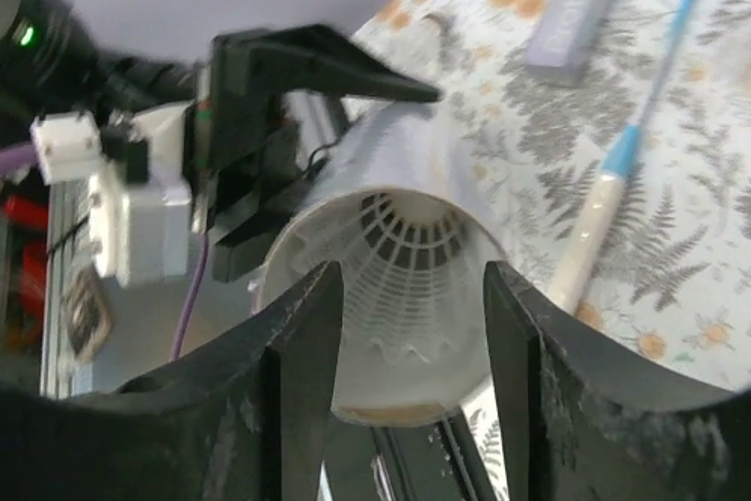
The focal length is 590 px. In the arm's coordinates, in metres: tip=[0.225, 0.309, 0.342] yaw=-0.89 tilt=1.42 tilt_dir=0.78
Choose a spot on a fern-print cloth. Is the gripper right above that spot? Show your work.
Fern-print cloth: at (747, 264)
Where the gripper would land: (678, 434)
Offset right in the image ≈ 0.067 m
Offset up in the image ≈ 0.102 m
Image right, in the arm's axes = (cos(yaw), sin(yaw)) = (cos(-0.89), sin(-0.89)) = (0.629, -0.777)
Image up, in the arm's axes = (-sin(yaw), cos(yaw)) = (0.777, 0.629)
Move = offset right · image right + offset up · image up = 0.067 · (0.629, -0.777) + 0.102 · (0.777, 0.629) = (0.121, 0.012) m
New position = tip + move = (0.225, 0.309) + (0.121, 0.012) = (0.346, 0.321) m
Length of the move = √(0.121² + 0.012²) = 0.122 m
Lined up (within 0.02 m)? 0.122 ≥ 0.02, so no
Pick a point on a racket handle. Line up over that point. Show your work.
Racket handle: at (572, 272)
Where the gripper would land: (678, 434)
Offset right in the image ≈ -0.048 m
Offset up in the image ≈ 0.116 m
Image right, in the arm's axes = (cos(yaw), sin(yaw)) = (cos(-0.89), sin(-0.89)) = (0.629, -0.777)
Image up, in the arm's axes = (-sin(yaw), cos(yaw)) = (0.777, 0.629)
Move = offset right · image right + offset up · image up = -0.048 · (0.629, -0.777) + 0.116 · (0.777, 0.629) = (0.060, 0.110) m
New position = tip + move = (0.225, 0.309) + (0.060, 0.110) = (0.285, 0.419) m
Length of the move = √(0.060² + 0.110²) = 0.125 m
Lined up before moving (within 0.02 m)? 0.125 ≥ 0.02, so no
